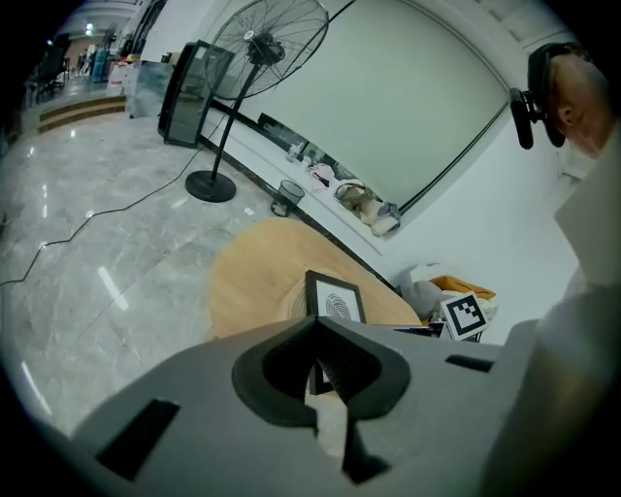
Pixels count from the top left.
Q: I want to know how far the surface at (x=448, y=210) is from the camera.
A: 97.8 cm.
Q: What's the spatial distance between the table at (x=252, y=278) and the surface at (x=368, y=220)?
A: 118.2 cm.
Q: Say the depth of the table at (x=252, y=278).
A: 31.6 cm.
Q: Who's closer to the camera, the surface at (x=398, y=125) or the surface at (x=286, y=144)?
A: The surface at (x=398, y=125).
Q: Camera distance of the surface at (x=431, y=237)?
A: 114.1 cm.
